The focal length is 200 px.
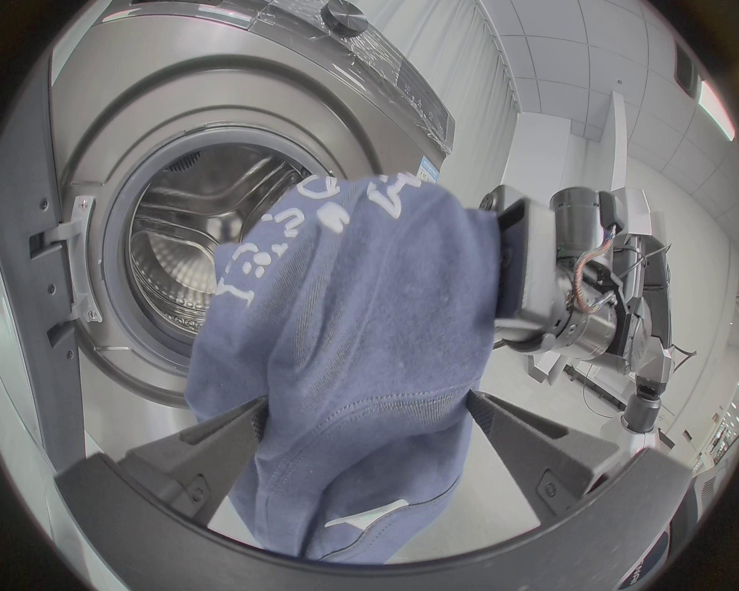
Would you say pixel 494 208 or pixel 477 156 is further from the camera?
pixel 477 156

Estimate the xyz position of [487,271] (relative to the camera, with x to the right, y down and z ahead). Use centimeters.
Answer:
(4.7, -1.0, 7.2)

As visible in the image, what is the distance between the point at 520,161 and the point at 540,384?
2.48m

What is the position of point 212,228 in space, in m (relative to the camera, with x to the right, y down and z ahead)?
(-0.357, -0.151, 0.366)

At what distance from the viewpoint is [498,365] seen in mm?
1340

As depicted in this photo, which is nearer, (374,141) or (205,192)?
(374,141)

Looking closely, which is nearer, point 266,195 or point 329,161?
point 329,161

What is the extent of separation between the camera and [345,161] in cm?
22.8

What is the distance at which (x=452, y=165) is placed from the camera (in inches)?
47.43

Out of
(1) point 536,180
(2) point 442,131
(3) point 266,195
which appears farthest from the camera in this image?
(1) point 536,180

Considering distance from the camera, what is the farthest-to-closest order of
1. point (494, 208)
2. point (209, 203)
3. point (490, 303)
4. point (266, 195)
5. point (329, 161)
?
point (266, 195), point (209, 203), point (329, 161), point (494, 208), point (490, 303)

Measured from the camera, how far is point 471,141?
1.23 metres

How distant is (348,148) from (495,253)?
0.783 feet

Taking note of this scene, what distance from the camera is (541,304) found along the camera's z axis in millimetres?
58

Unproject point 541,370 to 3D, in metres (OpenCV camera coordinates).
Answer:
(1.347, 0.589, 1.200)

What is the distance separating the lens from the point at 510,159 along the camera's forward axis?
1845 mm

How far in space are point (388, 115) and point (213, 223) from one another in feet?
1.36

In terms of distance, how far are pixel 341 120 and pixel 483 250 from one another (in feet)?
0.79

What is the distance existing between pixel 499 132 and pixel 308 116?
8.064 feet

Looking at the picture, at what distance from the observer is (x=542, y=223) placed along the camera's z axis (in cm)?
6.1

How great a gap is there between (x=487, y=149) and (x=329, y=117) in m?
2.08

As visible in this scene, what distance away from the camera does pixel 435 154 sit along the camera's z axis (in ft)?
1.01

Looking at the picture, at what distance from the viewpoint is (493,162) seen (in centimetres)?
163.2
